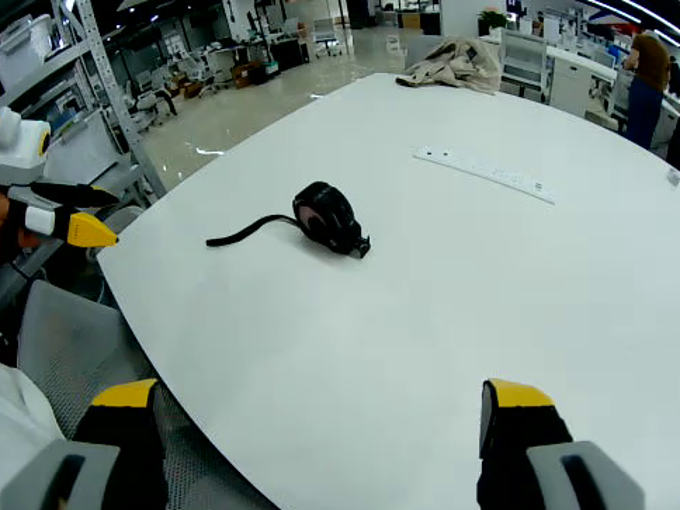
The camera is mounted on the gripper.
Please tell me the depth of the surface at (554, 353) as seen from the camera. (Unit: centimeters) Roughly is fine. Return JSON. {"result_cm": 27}
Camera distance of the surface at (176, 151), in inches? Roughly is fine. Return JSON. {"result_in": 108}
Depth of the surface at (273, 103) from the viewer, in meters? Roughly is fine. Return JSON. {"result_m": 3.22}
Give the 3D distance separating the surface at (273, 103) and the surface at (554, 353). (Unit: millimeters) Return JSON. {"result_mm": 3702}
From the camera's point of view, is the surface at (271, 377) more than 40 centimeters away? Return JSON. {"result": false}
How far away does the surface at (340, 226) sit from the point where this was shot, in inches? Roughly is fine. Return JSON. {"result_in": 15}
